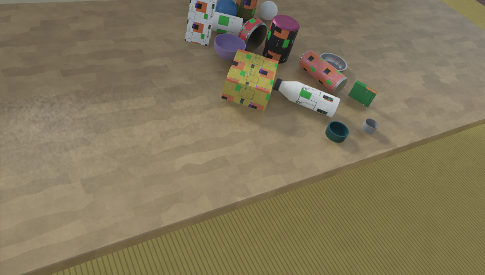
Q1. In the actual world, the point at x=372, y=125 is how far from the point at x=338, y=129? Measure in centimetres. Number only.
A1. 10

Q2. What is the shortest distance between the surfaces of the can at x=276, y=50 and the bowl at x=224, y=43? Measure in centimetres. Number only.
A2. 6

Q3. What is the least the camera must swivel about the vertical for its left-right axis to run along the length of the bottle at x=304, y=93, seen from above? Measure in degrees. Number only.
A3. 19

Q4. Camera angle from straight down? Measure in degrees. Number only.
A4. 45

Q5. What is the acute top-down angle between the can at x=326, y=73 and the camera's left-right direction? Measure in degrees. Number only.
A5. 49

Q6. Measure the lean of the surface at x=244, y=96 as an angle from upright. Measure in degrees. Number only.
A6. 0

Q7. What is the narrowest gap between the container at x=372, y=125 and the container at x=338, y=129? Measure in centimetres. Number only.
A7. 6

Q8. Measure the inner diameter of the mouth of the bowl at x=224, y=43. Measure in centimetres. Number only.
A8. 8

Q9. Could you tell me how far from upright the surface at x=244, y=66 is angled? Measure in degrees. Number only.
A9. 90

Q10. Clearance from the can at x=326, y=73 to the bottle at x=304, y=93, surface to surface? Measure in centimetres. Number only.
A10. 5

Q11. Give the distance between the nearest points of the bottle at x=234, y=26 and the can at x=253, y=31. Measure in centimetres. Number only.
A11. 2

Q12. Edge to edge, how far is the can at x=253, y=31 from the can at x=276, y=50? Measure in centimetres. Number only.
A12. 1

